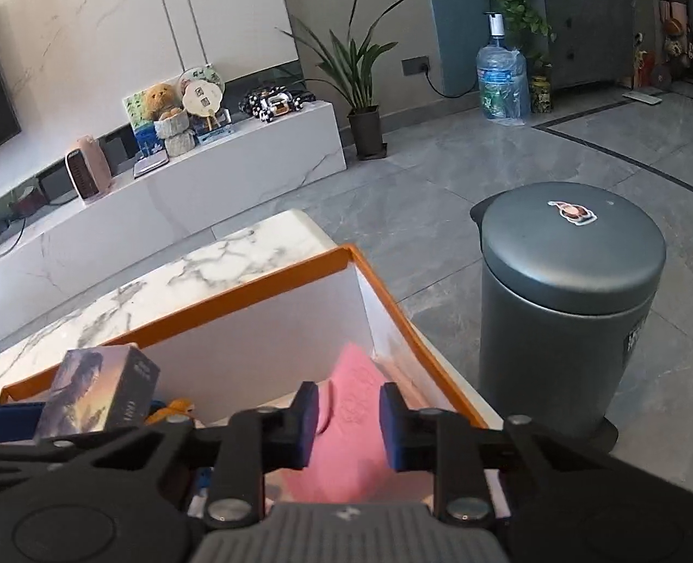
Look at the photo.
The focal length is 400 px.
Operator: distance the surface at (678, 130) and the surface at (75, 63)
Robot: approx 2.95 meters
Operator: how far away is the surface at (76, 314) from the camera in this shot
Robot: The surface at (76, 314) sits about 0.50 meters away.
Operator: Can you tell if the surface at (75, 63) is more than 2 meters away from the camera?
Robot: No.
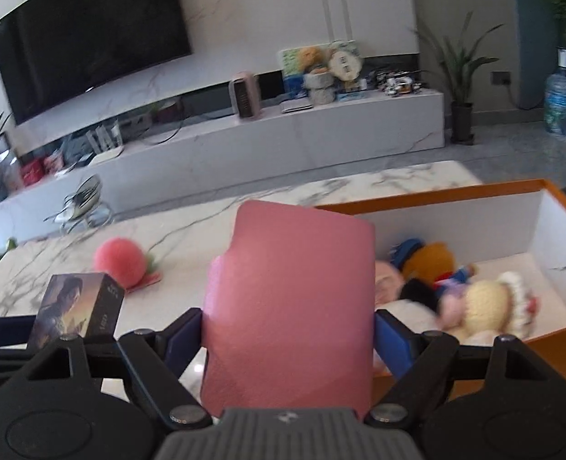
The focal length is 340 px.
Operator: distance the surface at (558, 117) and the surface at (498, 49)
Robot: approx 0.57 meters
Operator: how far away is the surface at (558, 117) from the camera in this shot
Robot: The surface at (558, 117) sits about 1.52 meters away.
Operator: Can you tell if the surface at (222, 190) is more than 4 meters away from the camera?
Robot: No.
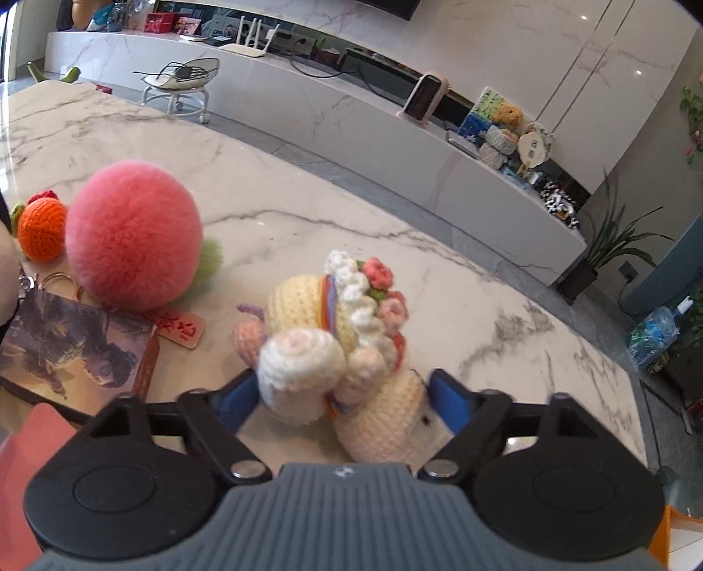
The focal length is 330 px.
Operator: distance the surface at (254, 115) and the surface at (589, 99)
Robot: approx 1.53 meters
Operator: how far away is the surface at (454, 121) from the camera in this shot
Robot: The surface at (454, 121) sits about 1.32 meters away.
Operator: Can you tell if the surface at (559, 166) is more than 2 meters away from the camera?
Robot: No.
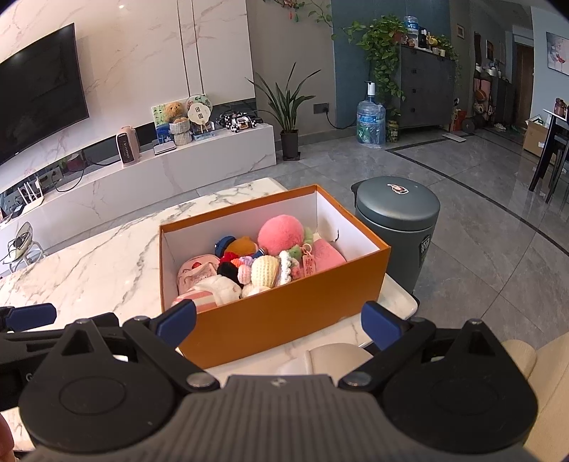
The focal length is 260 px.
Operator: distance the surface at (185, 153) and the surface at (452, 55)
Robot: approx 3.06 meters
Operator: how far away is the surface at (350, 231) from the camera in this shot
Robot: The surface at (350, 231) sits about 0.41 meters away.
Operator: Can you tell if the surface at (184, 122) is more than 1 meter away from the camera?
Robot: Yes.
